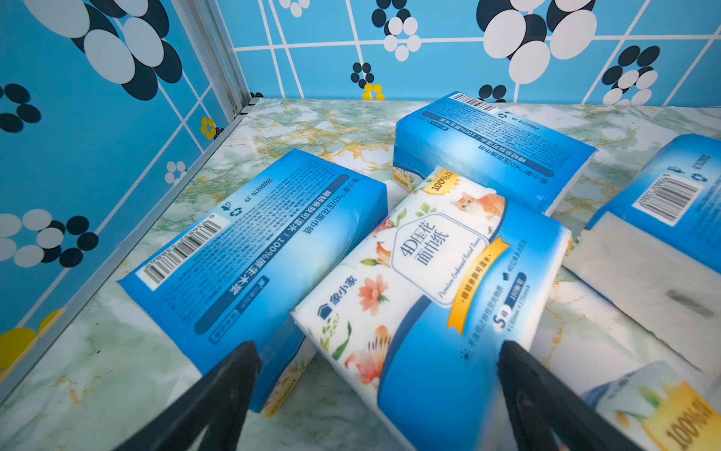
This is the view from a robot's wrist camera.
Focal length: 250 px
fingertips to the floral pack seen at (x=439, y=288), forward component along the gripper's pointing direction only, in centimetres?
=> About 2.7 centimeters
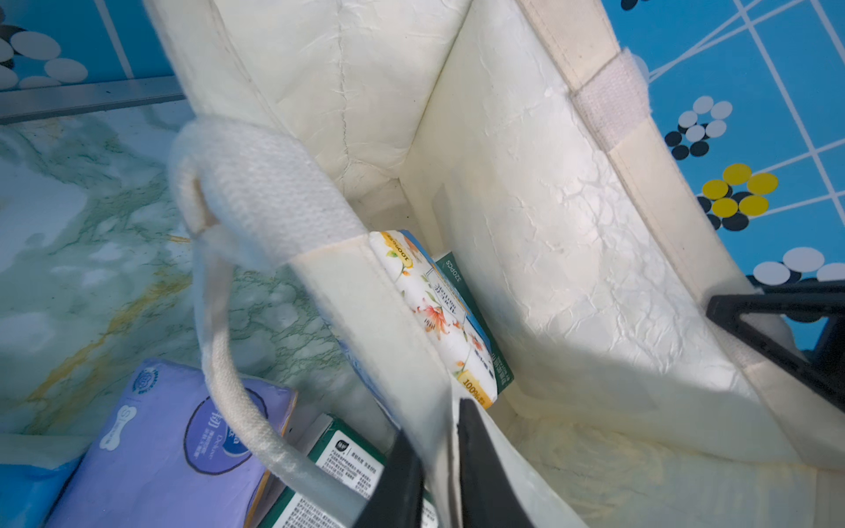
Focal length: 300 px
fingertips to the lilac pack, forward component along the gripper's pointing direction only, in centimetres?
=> About 3.8 centimeters
